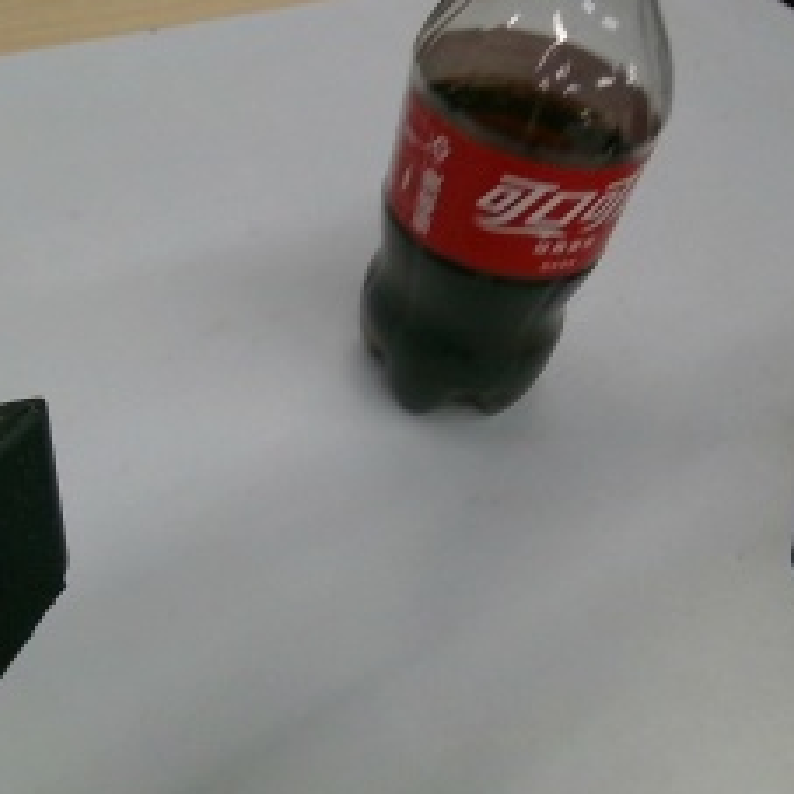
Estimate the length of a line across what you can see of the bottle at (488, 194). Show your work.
Real size ≈ 5.5 cm
Opposite edges: (391, 174), (613, 221)
Apparent size = sqrt((613 - 391)^2 + (221 - 174)^2) = 227 px
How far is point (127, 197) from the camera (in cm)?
27.9
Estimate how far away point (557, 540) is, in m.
0.220
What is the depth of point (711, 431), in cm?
25.5
